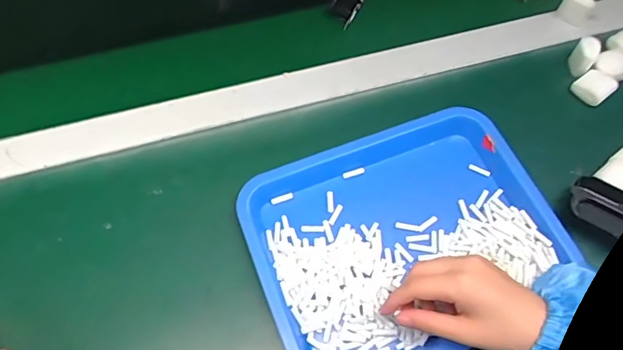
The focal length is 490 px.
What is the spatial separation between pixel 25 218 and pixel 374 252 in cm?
35.7

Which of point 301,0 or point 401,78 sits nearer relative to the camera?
point 401,78

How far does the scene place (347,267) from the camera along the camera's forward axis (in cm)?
47.0

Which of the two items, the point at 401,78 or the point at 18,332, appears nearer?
the point at 18,332

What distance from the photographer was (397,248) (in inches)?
19.18

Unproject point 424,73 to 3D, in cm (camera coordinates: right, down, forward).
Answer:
(14.0, -12.7, 61.0)

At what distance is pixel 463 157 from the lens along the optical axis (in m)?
0.535

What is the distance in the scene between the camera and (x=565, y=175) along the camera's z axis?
1.740ft

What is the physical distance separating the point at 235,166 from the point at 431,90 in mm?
248

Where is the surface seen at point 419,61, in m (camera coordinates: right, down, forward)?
(0.134, -0.142, 0.612)

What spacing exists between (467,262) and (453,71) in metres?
0.281

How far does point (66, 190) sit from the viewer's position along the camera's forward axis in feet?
1.711

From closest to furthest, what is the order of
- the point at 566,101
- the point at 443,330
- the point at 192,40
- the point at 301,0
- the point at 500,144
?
1. the point at 443,330
2. the point at 500,144
3. the point at 566,101
4. the point at 192,40
5. the point at 301,0

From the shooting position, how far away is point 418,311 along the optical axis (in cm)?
40.7

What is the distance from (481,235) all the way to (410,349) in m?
0.135

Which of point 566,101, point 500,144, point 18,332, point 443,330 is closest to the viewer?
point 443,330

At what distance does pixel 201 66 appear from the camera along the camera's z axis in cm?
66.8

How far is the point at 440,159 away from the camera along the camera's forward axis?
53.8 cm

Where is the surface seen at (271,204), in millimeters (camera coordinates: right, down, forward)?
(-42, 31, 512)

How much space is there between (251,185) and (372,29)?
0.288m

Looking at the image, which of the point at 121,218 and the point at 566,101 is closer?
the point at 121,218

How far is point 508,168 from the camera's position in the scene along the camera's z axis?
0.517 metres

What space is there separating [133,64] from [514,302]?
1.775 ft
